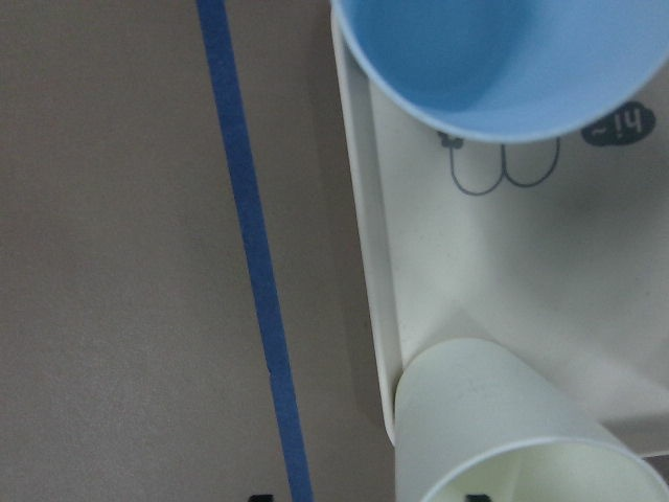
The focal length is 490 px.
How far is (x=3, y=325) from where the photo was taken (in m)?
0.201

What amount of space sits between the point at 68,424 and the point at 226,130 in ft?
0.482

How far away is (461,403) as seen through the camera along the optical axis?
0.157 metres

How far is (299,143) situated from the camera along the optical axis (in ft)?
0.603

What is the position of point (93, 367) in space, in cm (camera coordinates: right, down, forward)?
(-10.3, 4.8, 20.6)

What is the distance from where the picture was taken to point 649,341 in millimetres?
204

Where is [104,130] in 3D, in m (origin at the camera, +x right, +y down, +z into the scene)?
(-0.086, -0.046, 0.181)

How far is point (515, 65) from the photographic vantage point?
0.510 ft

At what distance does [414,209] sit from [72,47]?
5.44 inches

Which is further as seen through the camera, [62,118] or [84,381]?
[84,381]

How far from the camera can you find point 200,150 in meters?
0.184

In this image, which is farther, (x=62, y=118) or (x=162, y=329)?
(x=162, y=329)

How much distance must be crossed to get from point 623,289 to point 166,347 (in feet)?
0.624

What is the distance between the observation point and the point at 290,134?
7.20 inches

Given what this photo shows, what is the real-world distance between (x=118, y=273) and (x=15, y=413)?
8.3 centimetres

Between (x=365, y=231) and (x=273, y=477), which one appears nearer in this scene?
(x=365, y=231)

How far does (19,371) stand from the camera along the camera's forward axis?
20.6 centimetres

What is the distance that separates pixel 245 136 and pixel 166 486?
0.531 ft

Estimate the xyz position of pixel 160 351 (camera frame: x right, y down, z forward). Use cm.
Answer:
(-7.4, 4.1, 20.5)

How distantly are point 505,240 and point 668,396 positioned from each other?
106 millimetres

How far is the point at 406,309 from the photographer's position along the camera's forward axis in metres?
0.199
